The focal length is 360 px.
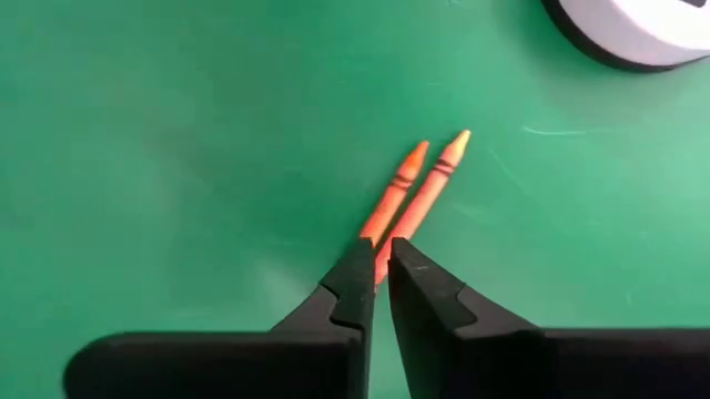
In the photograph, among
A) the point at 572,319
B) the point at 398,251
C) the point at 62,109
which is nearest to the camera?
the point at 398,251

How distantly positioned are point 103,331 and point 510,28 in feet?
0.781

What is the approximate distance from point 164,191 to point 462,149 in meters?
0.138

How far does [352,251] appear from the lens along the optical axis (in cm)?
9.3

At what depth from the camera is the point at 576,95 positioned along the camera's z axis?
0.592 feet

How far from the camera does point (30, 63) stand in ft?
0.505

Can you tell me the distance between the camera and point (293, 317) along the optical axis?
0.205 feet

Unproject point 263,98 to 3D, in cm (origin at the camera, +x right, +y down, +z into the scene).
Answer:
(-4.1, -4.5, 16.5)

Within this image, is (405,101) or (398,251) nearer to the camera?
(398,251)

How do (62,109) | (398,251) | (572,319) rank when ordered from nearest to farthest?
(398,251) < (62,109) < (572,319)

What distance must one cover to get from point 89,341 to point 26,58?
0.127 m

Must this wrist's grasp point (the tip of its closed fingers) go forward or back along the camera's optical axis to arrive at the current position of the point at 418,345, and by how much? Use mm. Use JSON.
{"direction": "back", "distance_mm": 32}

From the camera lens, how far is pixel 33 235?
0.156 m

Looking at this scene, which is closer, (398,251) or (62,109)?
(398,251)

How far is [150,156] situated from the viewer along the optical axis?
16.0 centimetres

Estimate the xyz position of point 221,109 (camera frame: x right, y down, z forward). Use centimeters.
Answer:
(-6.0, -4.0, 16.3)

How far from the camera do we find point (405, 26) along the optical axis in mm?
171

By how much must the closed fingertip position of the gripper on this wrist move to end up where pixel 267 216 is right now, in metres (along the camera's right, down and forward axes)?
(-0.050, -0.009, 0.057)

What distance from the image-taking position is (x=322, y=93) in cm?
16.8

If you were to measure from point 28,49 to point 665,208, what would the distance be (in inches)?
12.31

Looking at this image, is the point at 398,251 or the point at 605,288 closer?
the point at 398,251

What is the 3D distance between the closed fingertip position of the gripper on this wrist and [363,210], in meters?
0.063

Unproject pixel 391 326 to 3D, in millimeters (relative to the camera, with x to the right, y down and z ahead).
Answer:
(18, 63, 174)

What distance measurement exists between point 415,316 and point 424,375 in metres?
0.012

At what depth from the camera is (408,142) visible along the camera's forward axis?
0.566 feet

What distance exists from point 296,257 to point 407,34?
0.386ft

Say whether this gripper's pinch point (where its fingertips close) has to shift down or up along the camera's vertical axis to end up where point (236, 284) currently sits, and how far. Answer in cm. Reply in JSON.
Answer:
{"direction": "down", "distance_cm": 2.2}
